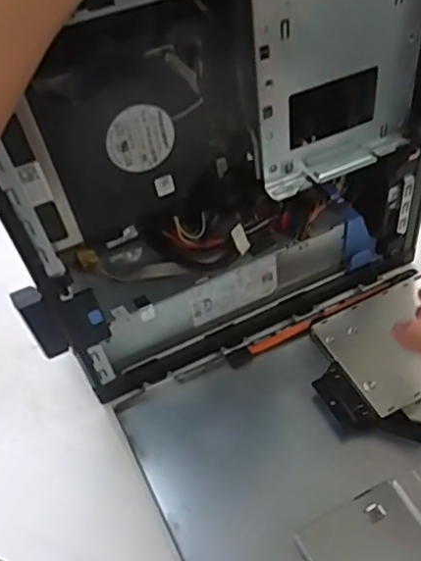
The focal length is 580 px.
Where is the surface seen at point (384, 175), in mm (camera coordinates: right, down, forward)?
(138, -82, 455)

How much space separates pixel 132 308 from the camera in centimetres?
44.9

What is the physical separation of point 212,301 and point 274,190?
0.341ft

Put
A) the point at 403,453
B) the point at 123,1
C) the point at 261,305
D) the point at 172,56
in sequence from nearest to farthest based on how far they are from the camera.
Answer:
the point at 123,1, the point at 172,56, the point at 403,453, the point at 261,305

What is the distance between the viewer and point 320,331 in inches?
18.81

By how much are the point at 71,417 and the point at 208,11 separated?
308 millimetres

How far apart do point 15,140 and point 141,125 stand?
0.071m

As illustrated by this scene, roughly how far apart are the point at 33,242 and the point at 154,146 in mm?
92

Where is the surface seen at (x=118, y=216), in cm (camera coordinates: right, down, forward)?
(-6.9, -4.8, 47.0)

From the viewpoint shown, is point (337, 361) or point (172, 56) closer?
point (172, 56)

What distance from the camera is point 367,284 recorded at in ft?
1.705

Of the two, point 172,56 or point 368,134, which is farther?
point 368,134

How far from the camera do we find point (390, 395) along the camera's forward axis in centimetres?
42.3

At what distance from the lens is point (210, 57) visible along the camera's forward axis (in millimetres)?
397

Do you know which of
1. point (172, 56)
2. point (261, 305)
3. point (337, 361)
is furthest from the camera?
point (261, 305)

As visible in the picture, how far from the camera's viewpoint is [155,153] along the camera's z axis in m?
0.375

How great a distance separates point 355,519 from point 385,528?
0.020 m

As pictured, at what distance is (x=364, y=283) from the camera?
1.703 ft

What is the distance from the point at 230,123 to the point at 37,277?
0.594 feet

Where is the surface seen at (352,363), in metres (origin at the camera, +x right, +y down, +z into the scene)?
(0.115, 0.067, 0.449)

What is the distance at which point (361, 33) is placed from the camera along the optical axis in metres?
0.379

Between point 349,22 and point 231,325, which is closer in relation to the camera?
point 349,22

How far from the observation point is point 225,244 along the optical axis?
46.5cm
